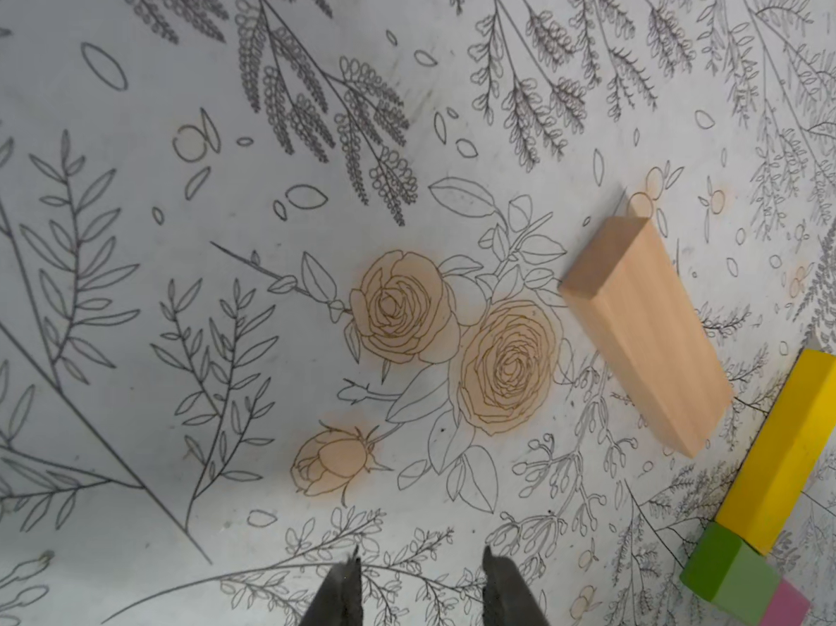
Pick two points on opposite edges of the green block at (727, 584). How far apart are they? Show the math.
Actual size ≈ 2.9 cm
Edge pixels: (715, 605), (749, 546)
Size in the image = √((749 - 715)² + (605 - 546)²) = 68 px
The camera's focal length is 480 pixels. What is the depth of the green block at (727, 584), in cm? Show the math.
Distance from the camera = focal length · actual size / size in the image = 480 · 2.9 / 68 = 20.5 cm
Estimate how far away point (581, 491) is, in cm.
17.0
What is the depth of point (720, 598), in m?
0.210
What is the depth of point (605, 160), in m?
0.142
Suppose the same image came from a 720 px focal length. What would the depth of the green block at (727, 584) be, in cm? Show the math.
Distance from the camera = focal length · actual size / size in the image = 720 · 2.9 / 68 = 30.7 cm
